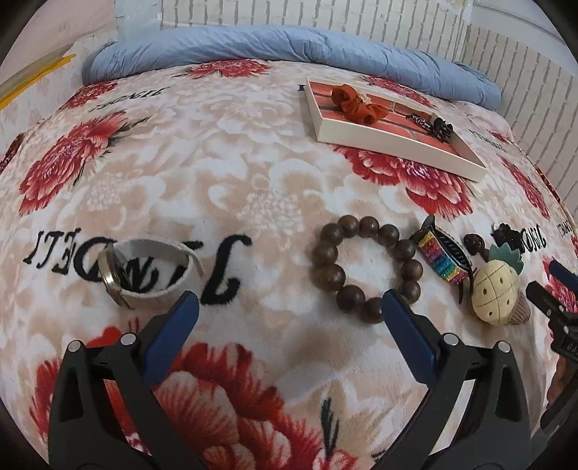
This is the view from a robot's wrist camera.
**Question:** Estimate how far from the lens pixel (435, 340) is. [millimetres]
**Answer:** 64 millimeters

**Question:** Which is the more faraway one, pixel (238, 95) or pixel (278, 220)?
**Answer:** pixel (238, 95)

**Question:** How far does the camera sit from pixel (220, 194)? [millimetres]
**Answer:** 193 millimeters

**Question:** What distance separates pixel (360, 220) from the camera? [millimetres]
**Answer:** 184 millimeters

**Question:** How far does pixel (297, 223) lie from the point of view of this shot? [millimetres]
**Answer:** 186 millimeters

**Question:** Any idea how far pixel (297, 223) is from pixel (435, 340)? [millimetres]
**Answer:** 139 millimeters

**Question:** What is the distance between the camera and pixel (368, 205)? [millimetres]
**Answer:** 211 millimeters

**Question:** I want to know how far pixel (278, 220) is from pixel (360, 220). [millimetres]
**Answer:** 70 millimeters

